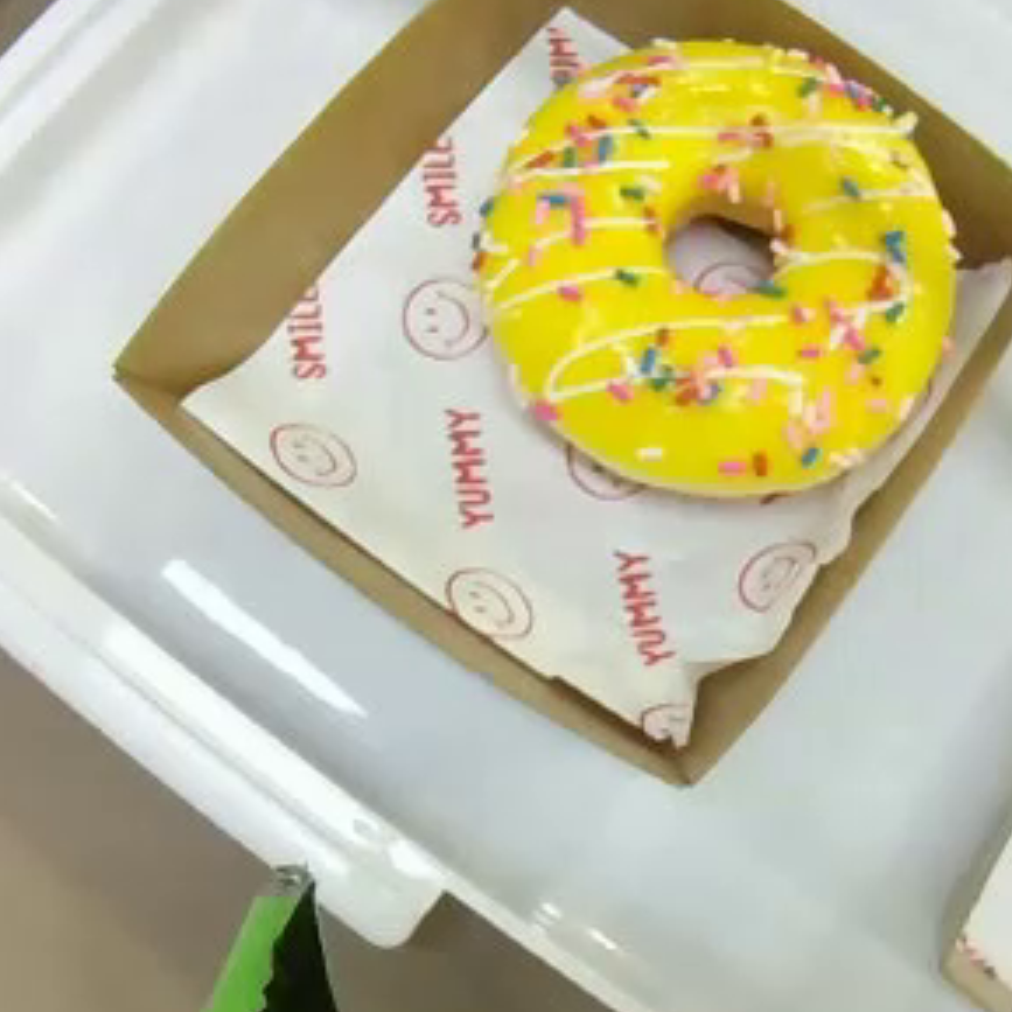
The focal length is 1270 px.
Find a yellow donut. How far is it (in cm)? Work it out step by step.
Pixel: (758, 393)
Edge pixels: (477, 269), (954, 269)
Size in pixels = 954 − 477 = 477 px
Real size ≈ 9.2 cm
Distance from the camera = focal length × real size ÷ size in pixels = 1270 × 9.2 ÷ 477 = 24.5 cm
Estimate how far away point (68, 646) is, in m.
0.218
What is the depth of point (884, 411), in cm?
23.3
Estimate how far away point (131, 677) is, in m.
0.220
